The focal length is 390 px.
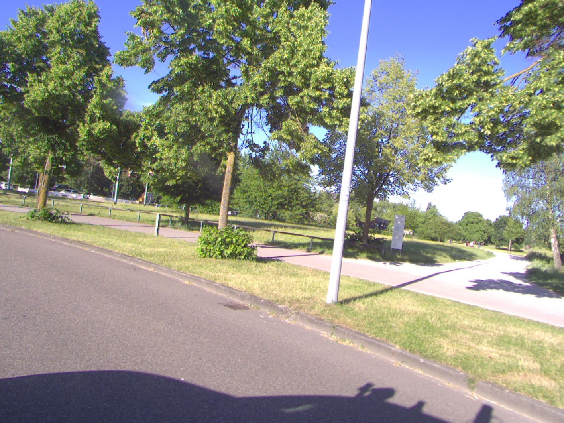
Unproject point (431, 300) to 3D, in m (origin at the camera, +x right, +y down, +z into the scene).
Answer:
(3.50, 2.01, 9.03)

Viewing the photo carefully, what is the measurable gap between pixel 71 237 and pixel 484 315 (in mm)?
12060

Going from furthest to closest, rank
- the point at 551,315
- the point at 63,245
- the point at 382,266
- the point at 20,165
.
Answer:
the point at 20,165 → the point at 382,266 → the point at 63,245 → the point at 551,315

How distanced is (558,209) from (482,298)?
26.7 metres

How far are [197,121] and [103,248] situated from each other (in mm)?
4215

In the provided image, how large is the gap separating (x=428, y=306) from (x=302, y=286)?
2779mm

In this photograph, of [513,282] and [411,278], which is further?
[513,282]

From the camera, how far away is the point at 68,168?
28.6m

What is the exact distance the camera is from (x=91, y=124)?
1620 centimetres

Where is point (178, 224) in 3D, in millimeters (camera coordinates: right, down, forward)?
(-5773, 704, 22241)

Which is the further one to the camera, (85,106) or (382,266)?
(85,106)

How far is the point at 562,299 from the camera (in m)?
11.5

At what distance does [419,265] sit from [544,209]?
60.6 feet

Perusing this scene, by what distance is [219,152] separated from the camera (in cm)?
1285

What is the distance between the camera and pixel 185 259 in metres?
10.7

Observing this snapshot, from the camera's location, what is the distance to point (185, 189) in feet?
72.6

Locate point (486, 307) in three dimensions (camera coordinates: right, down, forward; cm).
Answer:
(470, 213, 883)

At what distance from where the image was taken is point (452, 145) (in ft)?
21.5

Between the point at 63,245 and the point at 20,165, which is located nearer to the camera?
the point at 63,245

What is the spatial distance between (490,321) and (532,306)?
288cm

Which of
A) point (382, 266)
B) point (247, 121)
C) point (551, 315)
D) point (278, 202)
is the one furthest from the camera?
point (278, 202)

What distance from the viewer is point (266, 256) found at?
14.0 meters

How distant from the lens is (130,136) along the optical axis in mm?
17818
